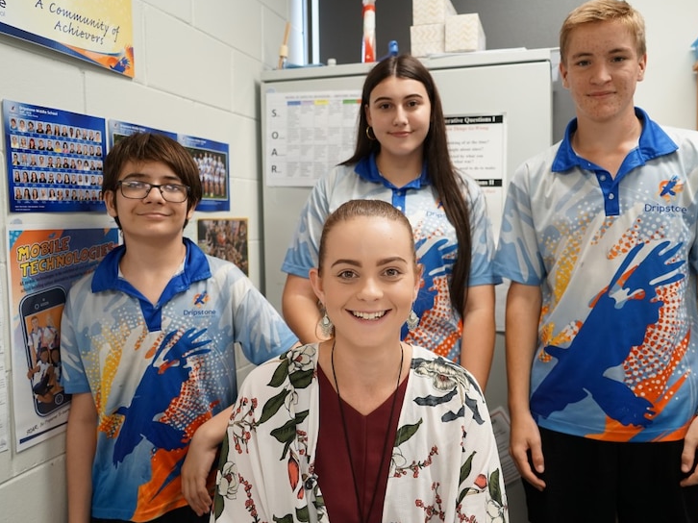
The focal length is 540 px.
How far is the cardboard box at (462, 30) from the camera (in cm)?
204.7
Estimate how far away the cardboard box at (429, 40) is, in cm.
209.4
